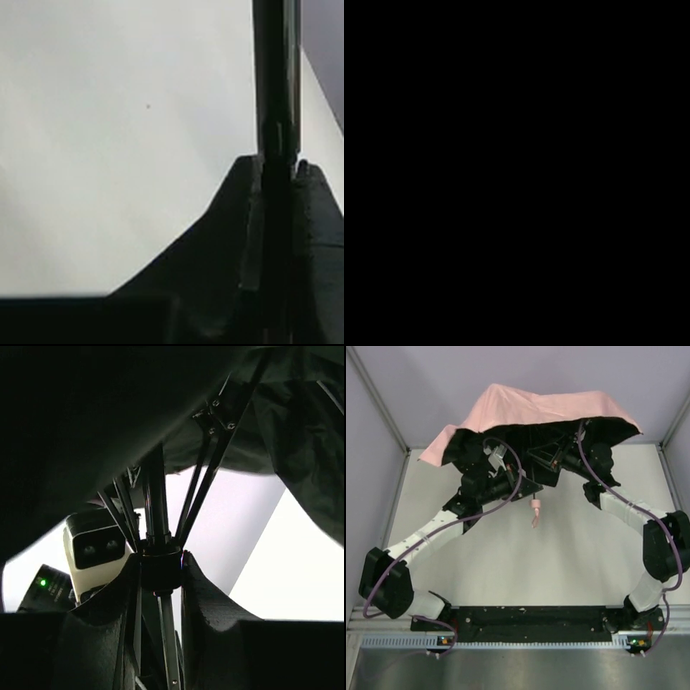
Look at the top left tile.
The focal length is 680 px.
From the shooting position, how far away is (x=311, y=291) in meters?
0.081

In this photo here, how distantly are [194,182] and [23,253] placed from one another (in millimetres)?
169

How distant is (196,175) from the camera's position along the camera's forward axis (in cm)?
55.5

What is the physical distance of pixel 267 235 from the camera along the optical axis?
104mm

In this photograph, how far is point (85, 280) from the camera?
0.459 meters

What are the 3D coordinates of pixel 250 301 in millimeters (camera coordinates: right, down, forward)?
(9, 15, 81)

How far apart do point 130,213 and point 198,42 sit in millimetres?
176

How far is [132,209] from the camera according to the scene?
499 mm

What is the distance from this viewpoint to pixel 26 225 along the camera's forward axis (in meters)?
0.432

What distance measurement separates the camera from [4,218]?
422 millimetres

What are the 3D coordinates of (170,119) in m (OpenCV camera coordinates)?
(0.000, -0.042, 0.545)

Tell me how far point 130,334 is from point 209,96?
0.558m

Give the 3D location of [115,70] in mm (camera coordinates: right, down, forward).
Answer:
(-41, -76, 508)

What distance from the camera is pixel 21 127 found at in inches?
17.35

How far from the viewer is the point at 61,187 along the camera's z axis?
0.457m

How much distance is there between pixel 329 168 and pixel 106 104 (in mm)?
312
